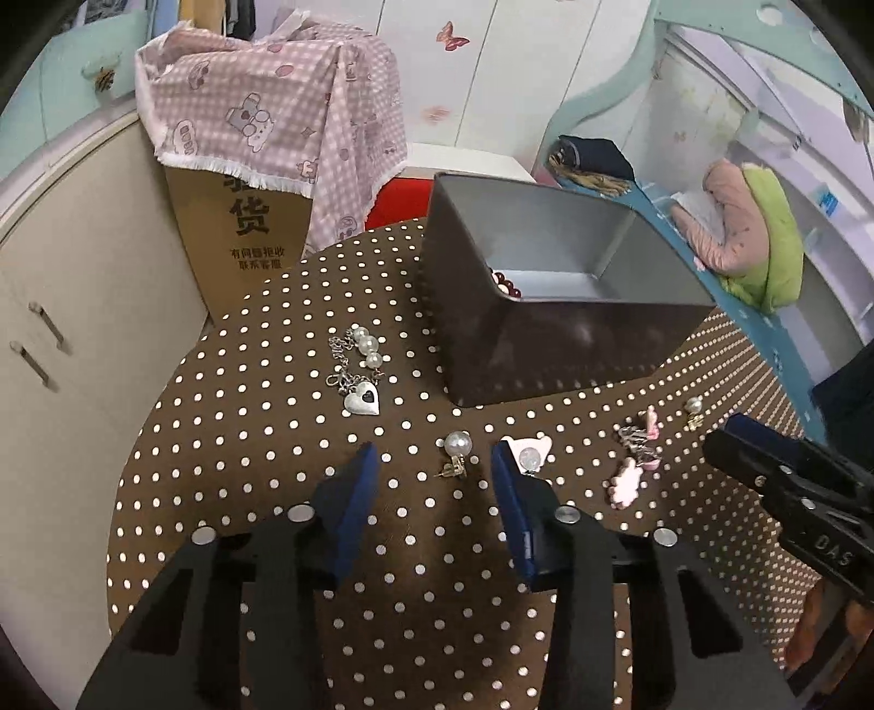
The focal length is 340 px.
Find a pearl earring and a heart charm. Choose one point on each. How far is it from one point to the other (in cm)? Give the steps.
Pearl earring: at (456, 450), depth: about 13.4 cm
Heart charm: at (361, 401), depth: about 14.4 cm
Gap in the image plane: about 4.5 cm
Depth gap = 14.4 - 13.4 = 1.0 cm
Straight-line distance = sqrt(gap in the image plane^2 + depth gap^2) = sqrt(4.5^2 + 1.0^2) = 4.6 cm
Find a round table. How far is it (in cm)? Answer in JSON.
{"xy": [229, 437], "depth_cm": 12.5}
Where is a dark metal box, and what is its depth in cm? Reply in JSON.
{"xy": [552, 349], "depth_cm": 12.9}
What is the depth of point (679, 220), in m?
1.134
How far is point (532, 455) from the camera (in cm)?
13.9
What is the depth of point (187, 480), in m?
0.109
